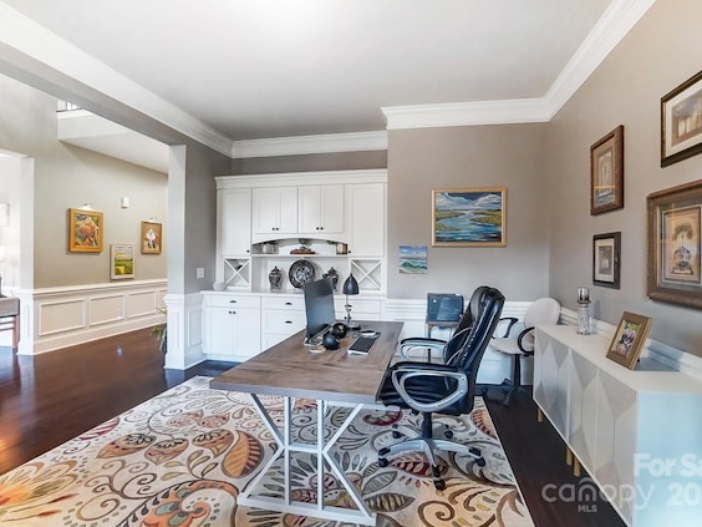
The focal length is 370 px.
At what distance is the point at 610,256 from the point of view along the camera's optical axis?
2.41 m

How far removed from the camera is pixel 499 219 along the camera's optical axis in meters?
3.74

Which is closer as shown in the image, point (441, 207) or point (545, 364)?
point (545, 364)

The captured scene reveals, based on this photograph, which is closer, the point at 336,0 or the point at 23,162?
the point at 336,0

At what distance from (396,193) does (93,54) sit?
2812 millimetres

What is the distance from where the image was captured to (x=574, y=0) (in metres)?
2.18

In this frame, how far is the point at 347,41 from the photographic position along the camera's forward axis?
2672 mm

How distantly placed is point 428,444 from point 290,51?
292 centimetres

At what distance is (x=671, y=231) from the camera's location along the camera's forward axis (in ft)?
5.89

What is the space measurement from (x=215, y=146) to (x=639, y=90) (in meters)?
4.35

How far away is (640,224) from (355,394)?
1.92m

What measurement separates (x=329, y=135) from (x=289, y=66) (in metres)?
1.72

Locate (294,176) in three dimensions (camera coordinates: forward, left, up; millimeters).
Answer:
(4562, 687, 1068)

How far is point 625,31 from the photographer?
2.22 meters

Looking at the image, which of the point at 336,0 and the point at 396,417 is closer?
the point at 336,0

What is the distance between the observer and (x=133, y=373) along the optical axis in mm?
4216

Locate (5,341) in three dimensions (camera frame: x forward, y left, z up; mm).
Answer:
(5344, 4816, -1096)

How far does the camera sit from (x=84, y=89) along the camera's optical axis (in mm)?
2989

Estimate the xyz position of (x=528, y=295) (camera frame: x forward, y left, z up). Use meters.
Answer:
(3.71, -1.81, -0.33)

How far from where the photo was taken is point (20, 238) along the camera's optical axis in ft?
16.4

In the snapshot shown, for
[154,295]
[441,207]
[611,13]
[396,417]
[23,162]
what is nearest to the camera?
[611,13]

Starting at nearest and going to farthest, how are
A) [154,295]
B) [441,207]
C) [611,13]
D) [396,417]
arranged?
[611,13]
[396,417]
[441,207]
[154,295]

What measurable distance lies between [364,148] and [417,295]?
6.71 ft
